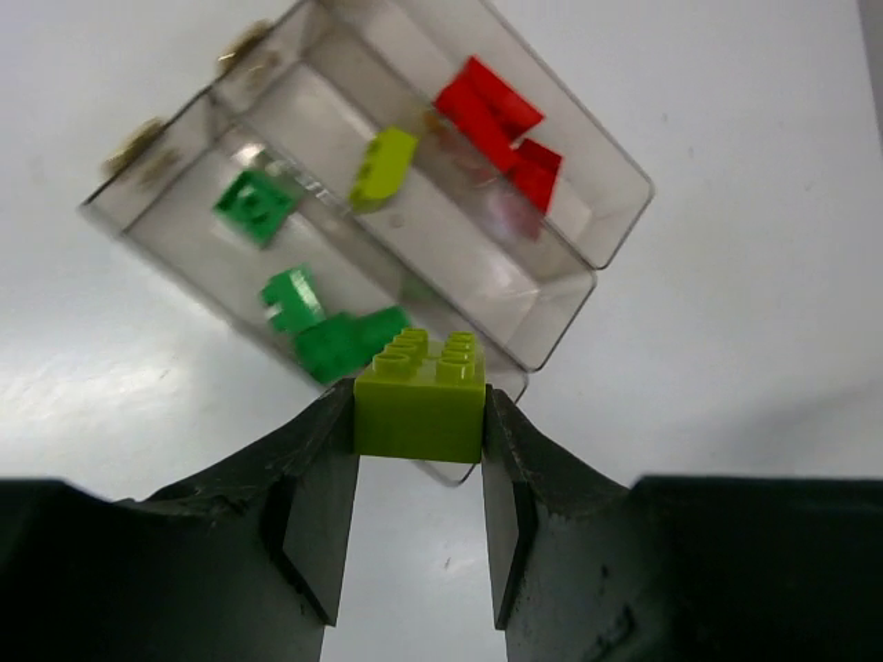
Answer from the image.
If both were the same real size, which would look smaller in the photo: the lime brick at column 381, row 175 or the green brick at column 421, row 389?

the lime brick

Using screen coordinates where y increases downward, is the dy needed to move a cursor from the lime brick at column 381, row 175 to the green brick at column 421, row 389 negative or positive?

positive

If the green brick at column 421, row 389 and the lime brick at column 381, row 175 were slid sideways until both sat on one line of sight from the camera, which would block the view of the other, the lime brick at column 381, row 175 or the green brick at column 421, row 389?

the green brick

